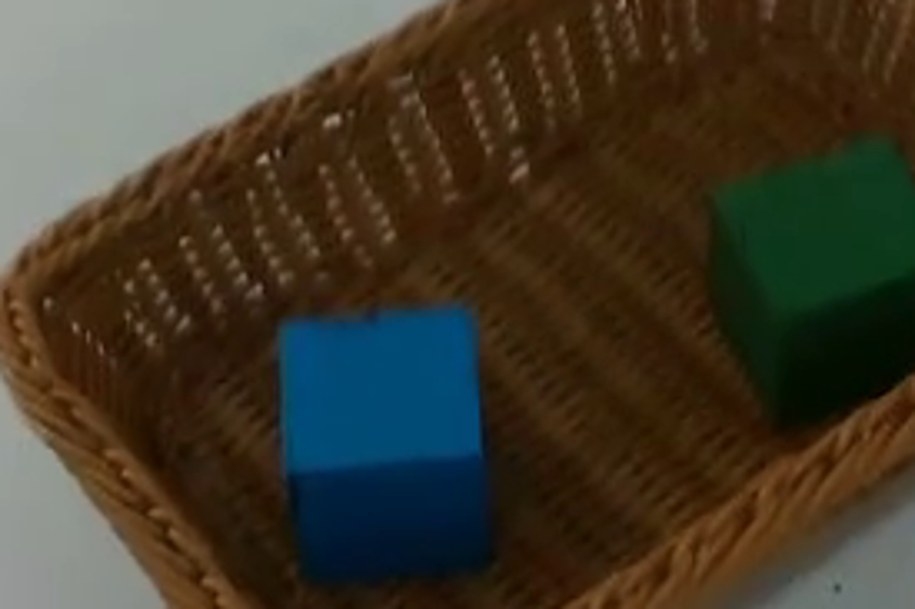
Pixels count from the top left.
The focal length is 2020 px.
Prompt: I'm about to grab the blue cube at (384, 407). How wide is it in inches? Roughly is fine.
Response: 2 inches

Prompt: What's the range from the camera to the green cube at (833, 261) in inches? Roughly is fine.
Response: 21 inches

Prompt: Tell me the distance from the camera to the basket. Measure in inches. Roughly is fine.
Response: 24 inches

